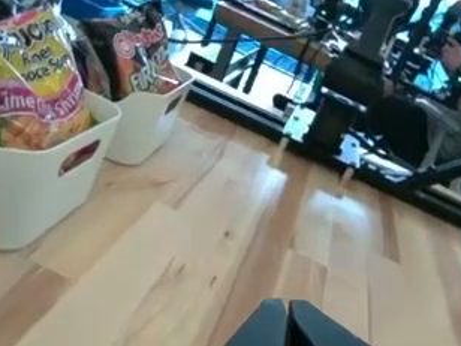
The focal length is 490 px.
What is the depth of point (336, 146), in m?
0.740
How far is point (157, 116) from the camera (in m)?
0.478
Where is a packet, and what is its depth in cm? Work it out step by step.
Pixel: (127, 36)
Endpoints: (121, 15), (142, 90)
Span in pixels = √((142 − 121)² + (90 − 15)²) = 78 px
True span ≈ 7.0 cm
Depth = focal length × true span ÷ span in pixels = 490 × 7.0 ÷ 78 = 44.0 cm
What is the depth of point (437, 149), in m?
2.555
